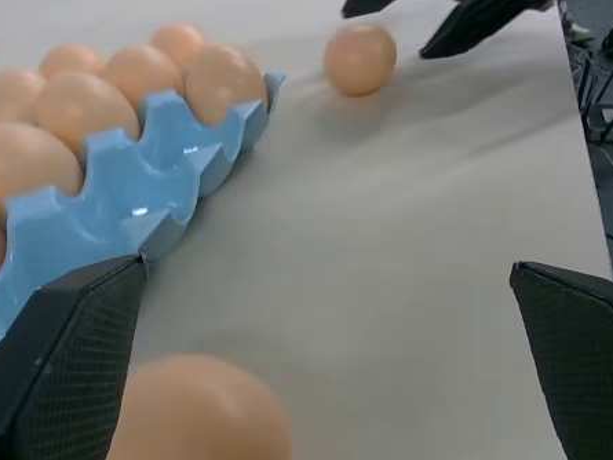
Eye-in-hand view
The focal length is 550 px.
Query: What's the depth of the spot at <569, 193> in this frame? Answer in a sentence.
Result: From where the picture was taken, the spot at <569, 193> is about 25.2 cm away.
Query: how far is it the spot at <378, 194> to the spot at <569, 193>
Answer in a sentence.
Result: The direct distance between the spot at <378, 194> and the spot at <569, 193> works out to 8.7 cm.
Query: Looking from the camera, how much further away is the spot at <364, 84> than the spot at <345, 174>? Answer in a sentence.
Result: Seen from the camera, the spot at <364, 84> lies further off than the spot at <345, 174> by about 5.3 cm.
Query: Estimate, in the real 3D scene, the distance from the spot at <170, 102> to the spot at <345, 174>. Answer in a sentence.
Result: distance from the spot at <170, 102> to the spot at <345, 174> is roughly 9.4 cm
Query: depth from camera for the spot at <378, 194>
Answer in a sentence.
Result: In camera coordinates, the spot at <378, 194> has a depth of 25.9 cm.
